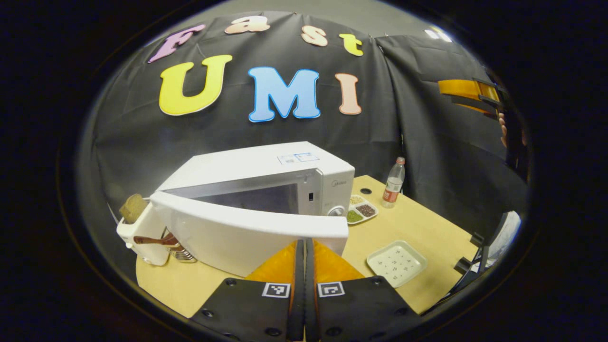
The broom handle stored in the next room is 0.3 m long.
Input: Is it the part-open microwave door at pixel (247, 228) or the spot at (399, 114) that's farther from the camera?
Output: spot at (399, 114)
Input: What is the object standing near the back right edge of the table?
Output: It is a clear plastic bottle with a label.
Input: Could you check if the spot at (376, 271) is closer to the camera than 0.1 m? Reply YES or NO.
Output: NO.
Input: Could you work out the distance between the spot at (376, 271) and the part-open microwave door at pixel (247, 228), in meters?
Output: 0.362
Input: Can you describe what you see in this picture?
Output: A white microwave sits on a light wooden table with a few other items, in front of a black curtain with colorful letters on it, and my gripper is at the bottom.
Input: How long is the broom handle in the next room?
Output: The broom handle is 0.3 m long.
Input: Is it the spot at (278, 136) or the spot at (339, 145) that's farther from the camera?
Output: spot at (339, 145)
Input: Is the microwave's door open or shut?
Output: Partly open.
